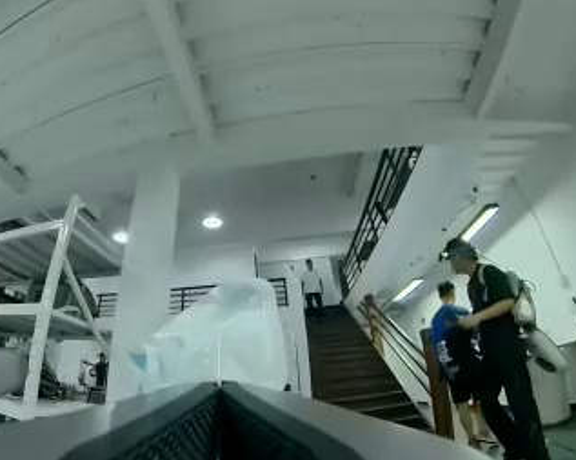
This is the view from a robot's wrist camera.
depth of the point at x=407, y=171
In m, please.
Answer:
Around 3.529 m
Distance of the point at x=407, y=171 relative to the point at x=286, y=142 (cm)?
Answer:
Around 226.2 cm
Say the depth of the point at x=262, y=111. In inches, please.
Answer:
Around 74.1 in
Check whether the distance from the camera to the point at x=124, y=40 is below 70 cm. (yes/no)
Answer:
No
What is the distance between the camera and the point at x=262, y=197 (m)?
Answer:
Around 6.730 m
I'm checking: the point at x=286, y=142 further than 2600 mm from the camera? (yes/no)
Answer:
No
